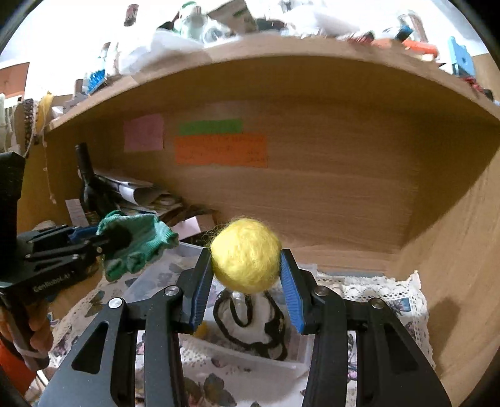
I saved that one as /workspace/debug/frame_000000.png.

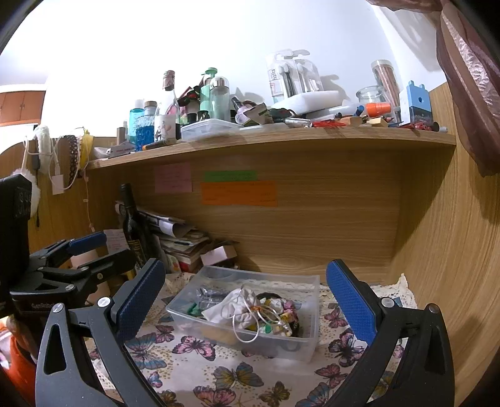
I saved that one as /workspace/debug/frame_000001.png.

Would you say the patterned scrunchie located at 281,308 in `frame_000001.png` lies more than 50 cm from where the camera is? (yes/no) no
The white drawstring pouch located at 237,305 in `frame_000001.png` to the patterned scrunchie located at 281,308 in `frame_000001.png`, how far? 7.8 cm
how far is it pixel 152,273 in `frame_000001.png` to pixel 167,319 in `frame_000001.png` 34.3 cm
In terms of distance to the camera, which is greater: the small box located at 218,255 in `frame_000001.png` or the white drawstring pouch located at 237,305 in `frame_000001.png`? the small box
